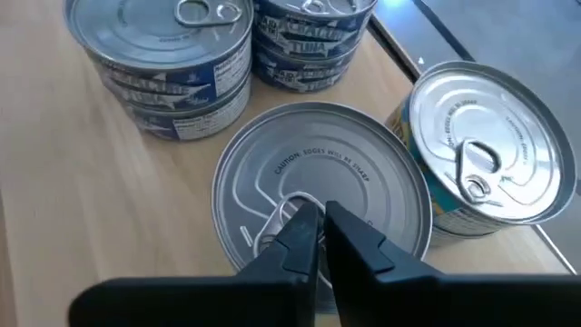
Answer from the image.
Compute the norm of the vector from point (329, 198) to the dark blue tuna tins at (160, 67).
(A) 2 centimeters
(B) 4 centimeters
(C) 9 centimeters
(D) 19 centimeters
(C)
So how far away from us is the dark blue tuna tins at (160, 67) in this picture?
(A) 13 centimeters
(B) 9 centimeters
(A)
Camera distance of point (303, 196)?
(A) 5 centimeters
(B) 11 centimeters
(B)
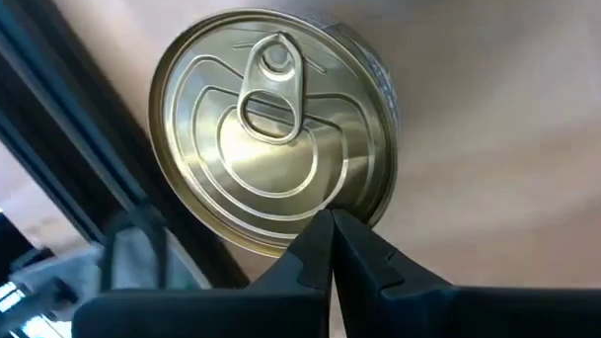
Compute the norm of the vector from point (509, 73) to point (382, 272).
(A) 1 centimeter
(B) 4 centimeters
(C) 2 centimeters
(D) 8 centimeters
(D)
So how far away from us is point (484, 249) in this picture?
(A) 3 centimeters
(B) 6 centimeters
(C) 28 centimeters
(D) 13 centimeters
(D)
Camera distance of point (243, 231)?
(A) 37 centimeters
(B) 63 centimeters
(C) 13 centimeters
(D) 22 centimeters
(C)
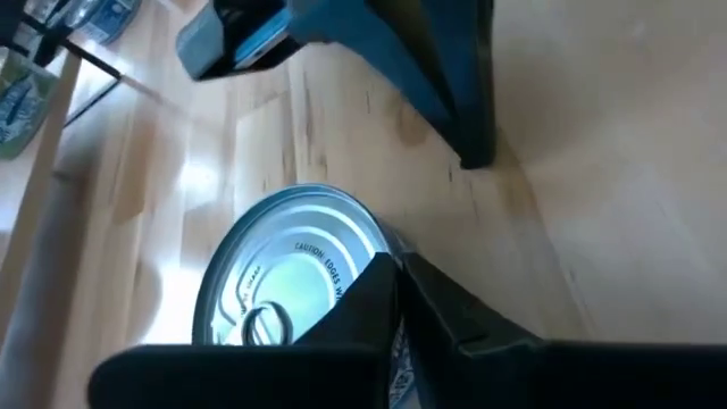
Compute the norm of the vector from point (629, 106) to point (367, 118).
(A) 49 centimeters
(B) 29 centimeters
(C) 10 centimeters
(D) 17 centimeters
(C)
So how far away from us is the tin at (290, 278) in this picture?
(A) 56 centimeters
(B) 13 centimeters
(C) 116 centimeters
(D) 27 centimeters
(B)
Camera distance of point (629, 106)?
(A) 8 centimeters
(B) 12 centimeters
(B)
